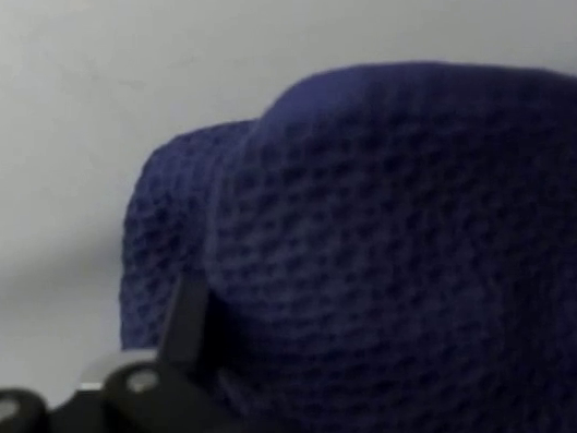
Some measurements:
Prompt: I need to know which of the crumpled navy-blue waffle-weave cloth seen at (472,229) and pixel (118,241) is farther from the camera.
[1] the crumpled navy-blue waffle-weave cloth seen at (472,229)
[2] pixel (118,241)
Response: [2]

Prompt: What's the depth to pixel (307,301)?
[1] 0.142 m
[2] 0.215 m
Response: [1]

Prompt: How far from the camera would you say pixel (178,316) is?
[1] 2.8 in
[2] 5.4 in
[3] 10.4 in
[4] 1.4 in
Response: [2]

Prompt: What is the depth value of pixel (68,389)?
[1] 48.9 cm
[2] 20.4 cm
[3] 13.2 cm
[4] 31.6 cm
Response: [2]

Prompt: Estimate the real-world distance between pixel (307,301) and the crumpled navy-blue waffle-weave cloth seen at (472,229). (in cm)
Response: 3.2 cm.

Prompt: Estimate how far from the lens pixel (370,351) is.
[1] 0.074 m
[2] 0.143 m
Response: [2]

